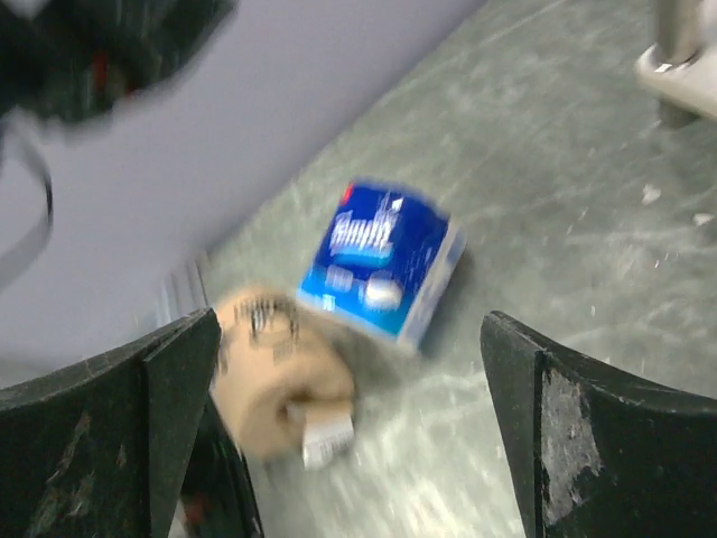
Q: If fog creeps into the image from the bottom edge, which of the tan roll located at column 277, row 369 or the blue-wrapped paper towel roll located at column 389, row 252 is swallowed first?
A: the tan roll
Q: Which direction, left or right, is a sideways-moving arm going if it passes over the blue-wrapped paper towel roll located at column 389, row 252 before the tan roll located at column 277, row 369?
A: left
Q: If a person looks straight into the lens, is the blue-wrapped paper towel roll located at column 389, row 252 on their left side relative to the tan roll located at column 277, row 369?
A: yes
